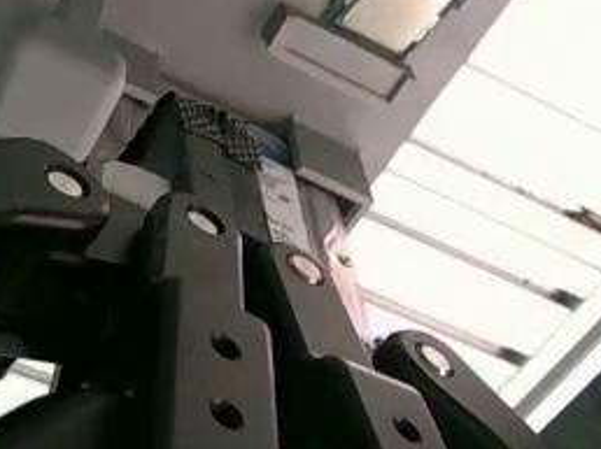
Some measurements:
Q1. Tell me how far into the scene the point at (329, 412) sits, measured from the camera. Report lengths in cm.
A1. Looks like 10.1 cm.

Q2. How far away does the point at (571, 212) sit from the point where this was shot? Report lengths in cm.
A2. The depth is 43.8 cm.

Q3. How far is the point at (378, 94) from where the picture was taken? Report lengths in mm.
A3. Approximately 372 mm.

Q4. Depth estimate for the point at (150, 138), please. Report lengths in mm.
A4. It's roughly 159 mm from the lens.

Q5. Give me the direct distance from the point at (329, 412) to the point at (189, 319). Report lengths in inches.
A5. About 0.7 in.

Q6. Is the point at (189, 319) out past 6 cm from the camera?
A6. yes

